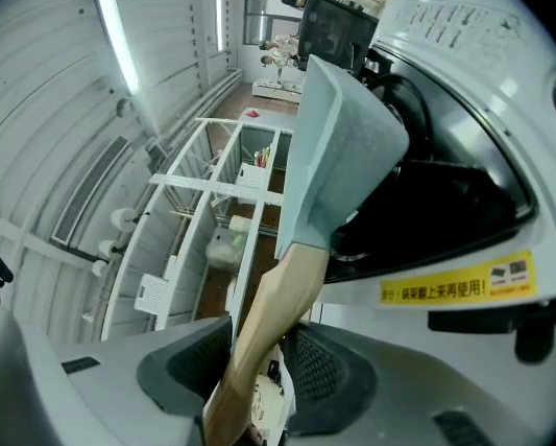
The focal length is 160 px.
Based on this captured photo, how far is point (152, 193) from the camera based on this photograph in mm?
1690

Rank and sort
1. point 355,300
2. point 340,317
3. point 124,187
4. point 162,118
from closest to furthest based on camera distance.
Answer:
point 355,300
point 340,317
point 124,187
point 162,118

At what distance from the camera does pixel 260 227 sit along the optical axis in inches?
65.32

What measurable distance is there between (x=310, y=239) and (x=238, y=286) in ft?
2.84

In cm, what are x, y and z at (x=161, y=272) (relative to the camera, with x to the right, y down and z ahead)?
(-114.0, 46.4, 125.3)

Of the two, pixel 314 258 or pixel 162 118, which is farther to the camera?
pixel 162 118

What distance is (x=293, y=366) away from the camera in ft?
0.24

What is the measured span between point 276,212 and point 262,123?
1054 mm

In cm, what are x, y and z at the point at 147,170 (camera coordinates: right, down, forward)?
(-162.2, -71.1, 159.2)

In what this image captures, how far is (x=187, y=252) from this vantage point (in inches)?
35.30

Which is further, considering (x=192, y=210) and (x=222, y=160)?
(x=192, y=210)

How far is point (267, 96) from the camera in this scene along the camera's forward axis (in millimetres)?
3301

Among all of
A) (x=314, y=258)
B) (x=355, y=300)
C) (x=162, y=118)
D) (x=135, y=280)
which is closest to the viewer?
(x=314, y=258)

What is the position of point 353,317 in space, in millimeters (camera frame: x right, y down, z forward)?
(119, 141, 210)

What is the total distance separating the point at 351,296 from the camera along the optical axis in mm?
118

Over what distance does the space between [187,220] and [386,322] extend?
1827 mm

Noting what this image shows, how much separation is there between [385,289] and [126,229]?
1.57 meters

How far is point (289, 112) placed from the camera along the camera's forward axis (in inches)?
124.11

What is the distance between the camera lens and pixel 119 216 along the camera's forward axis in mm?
897

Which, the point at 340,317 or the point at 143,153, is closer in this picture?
the point at 340,317

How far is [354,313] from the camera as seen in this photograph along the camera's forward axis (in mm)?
210

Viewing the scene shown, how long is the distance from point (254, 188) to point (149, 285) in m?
1.01

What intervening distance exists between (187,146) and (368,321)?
1.78 meters
